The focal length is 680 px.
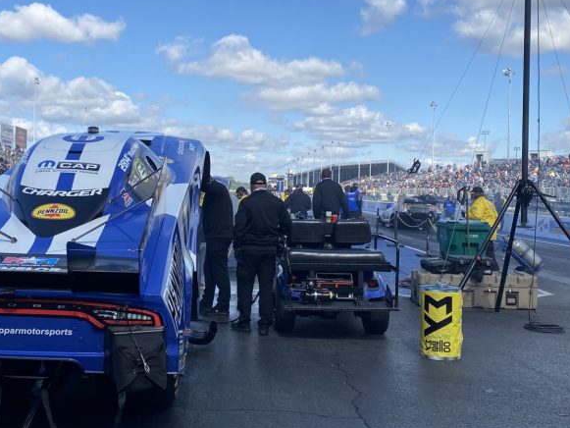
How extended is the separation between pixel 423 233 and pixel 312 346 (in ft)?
67.4

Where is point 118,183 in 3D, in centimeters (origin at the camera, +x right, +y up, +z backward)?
(-122, 23, -487)

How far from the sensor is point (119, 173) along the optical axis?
4928 mm

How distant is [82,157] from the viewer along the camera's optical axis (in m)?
5.05

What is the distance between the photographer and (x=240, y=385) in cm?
598

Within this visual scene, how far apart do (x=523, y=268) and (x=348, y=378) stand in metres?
7.91

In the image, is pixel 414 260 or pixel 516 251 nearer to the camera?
pixel 516 251

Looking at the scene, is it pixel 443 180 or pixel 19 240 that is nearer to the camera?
pixel 19 240

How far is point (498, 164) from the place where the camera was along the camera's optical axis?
55.0 meters

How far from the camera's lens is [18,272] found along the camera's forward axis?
3.69m

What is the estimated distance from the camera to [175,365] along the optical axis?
4013 millimetres

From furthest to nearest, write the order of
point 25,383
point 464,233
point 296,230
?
point 464,233
point 296,230
point 25,383

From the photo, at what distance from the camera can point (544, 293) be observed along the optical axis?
12592 millimetres

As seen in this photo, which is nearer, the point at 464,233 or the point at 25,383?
the point at 25,383

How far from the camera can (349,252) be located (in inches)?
319

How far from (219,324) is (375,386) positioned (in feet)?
9.24

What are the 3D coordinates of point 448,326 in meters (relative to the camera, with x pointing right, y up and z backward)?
(1.66, -1.14, -7.21)

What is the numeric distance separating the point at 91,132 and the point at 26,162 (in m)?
1.22

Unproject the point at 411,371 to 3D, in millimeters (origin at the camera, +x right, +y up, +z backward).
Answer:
(1207, -1518, -6791)

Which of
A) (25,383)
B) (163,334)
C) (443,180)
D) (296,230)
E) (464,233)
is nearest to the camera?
(163,334)

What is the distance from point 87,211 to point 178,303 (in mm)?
929

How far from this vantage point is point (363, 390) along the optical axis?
239 inches

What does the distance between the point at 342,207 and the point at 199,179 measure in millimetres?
4133
